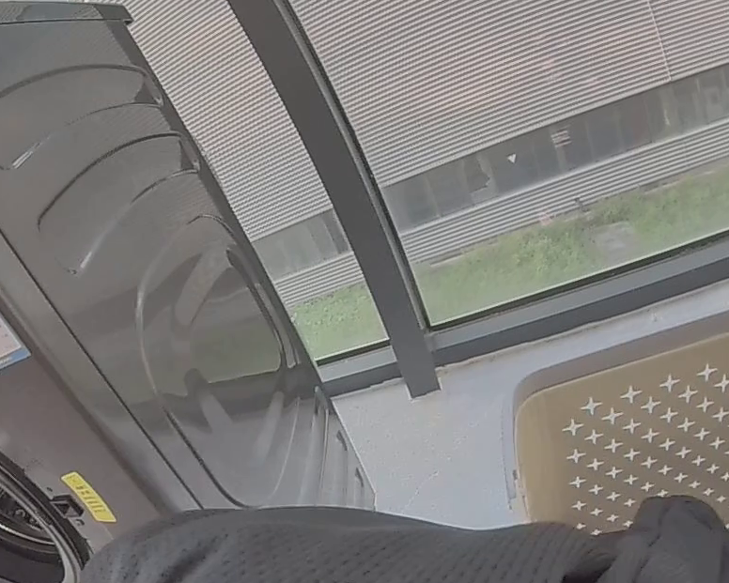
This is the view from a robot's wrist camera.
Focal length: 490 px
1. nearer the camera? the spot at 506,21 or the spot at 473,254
The spot at 506,21.
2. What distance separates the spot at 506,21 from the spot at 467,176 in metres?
Approx. 0.301 metres.
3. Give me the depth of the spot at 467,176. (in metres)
Approx. 1.012 metres.
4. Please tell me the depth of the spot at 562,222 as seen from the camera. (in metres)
Approx. 1.053 metres.
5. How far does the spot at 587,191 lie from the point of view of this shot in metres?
Approx. 1.024 metres.
